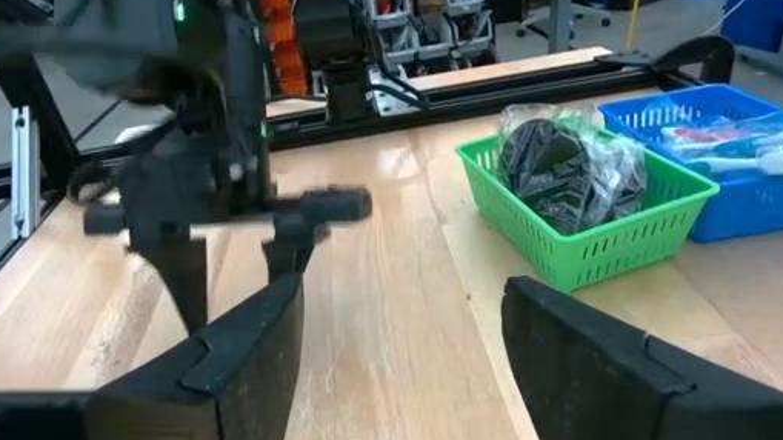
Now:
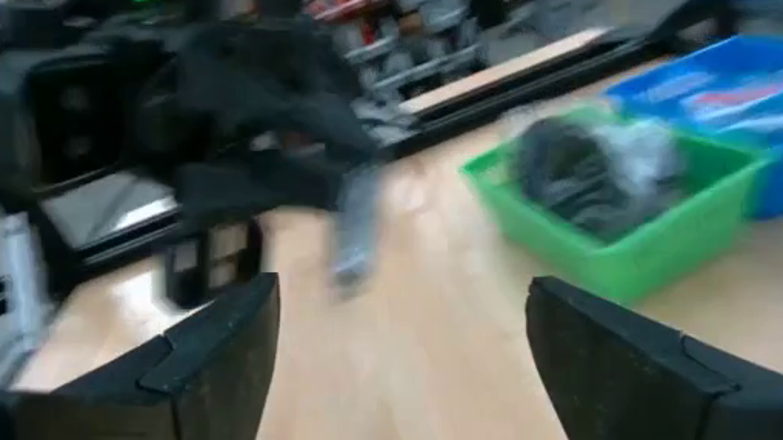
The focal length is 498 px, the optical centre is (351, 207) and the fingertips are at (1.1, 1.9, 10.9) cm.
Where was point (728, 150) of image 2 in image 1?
[686, 177]
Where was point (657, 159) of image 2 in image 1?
[629, 173]
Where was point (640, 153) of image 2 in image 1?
[616, 165]
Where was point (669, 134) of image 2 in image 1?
[644, 155]
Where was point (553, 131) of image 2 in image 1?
[543, 132]
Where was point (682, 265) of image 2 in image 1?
[625, 265]
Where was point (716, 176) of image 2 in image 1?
[669, 197]
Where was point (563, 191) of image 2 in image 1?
[542, 184]
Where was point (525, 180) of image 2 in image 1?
[510, 169]
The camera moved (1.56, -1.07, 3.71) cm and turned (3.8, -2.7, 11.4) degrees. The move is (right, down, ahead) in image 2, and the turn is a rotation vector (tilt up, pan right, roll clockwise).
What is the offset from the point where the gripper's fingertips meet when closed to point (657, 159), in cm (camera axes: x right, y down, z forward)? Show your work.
Match in image 1: (629, 173)
Lens distortion: small
With the camera's turn undone = (629, 173) rotated by (-3.8, 2.7, -11.4) degrees = (649, 148)
Disparity in y = 148 - 159 = -11 px
Pixels from centre = 148 - 207 = -59 px
Depth = (focal length * move down - pixels from centre * move ahead) / disparity = (498 * (-1.07) - (-59) * 3.71) / (-11) = (-532.86 - (-218.89)) / (-11) = -313.97 / (-11) = 28.5 cm
Right of the camera ≈ 17.7 cm
Down from the camera ≈ -2.8 cm
Offset = (right, down, depth) - fingertips = (17.7, -2.8, 28.5) - (1.1, 1.9, 10.9) = (16.6, -4.7, 17.6) cm
Between the fingers? no
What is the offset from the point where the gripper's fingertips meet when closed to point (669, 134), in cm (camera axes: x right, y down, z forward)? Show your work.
Match in image 1: (644, 155)
Lens distortion: small, but the point shifts too little to triangulate reliably
Estimated depth ≈ 28.8 cm
Right of the camera ≈ 18.7 cm
Down from the camera ≈ -4.2 cm
Offset = (right, down, depth) - fingertips = (18.7, -4.2, 28.8) - (1.1, 1.9, 10.9) = (17.6, -6.1, 17.9) cm
Between the fingers? no
